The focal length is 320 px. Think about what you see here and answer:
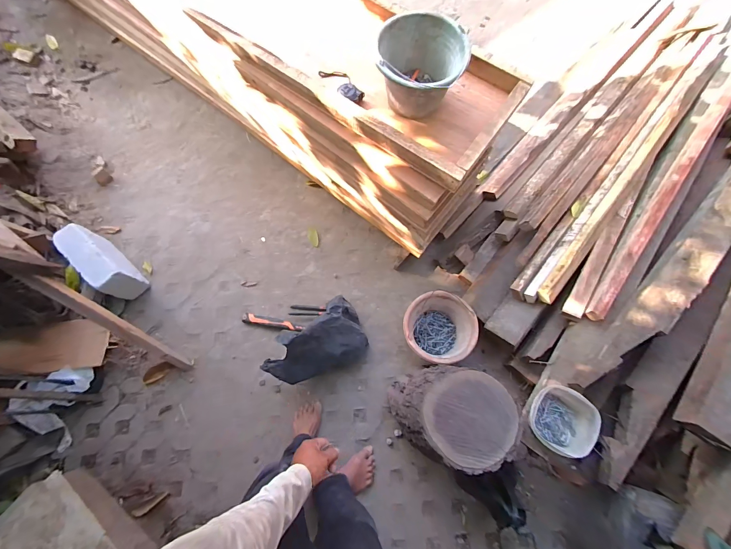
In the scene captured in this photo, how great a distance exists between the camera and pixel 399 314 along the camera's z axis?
52.82 inches

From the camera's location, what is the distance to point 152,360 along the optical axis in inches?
48.13

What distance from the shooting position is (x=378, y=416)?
3.962 feet

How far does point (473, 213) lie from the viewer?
134.7cm

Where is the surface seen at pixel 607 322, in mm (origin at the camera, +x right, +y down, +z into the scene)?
(762, 152, 1013)

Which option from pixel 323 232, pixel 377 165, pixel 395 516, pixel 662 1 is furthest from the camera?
pixel 662 1

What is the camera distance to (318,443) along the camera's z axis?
675mm

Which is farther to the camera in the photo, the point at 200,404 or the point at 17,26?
the point at 17,26

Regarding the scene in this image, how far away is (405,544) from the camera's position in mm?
1091

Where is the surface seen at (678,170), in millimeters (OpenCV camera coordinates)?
(1145, -382, 1179)

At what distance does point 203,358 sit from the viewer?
124.5cm

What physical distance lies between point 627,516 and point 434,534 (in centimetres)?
58.2

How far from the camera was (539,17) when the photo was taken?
1711 millimetres

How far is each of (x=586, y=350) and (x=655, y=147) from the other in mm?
848

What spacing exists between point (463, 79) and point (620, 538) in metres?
1.454

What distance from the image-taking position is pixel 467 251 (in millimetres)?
1315

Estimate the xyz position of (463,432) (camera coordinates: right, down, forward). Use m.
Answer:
(0.260, 0.420, 0.858)

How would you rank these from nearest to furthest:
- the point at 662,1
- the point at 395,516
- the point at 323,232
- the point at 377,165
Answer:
the point at 377,165, the point at 395,516, the point at 323,232, the point at 662,1

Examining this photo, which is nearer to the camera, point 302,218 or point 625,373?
point 625,373

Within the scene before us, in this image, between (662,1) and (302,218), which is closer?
(302,218)

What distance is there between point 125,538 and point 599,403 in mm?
1665

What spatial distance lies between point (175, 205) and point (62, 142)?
55.3 centimetres

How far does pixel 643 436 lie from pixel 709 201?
2.797 feet
